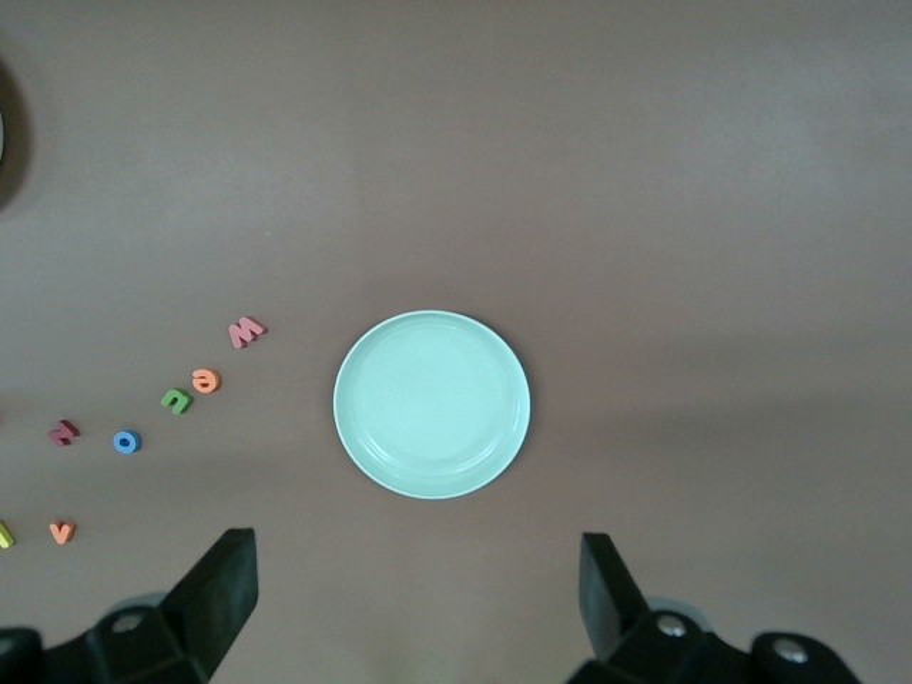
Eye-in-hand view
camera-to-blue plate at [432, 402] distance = 22.7 in
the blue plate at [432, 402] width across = 7.8 in
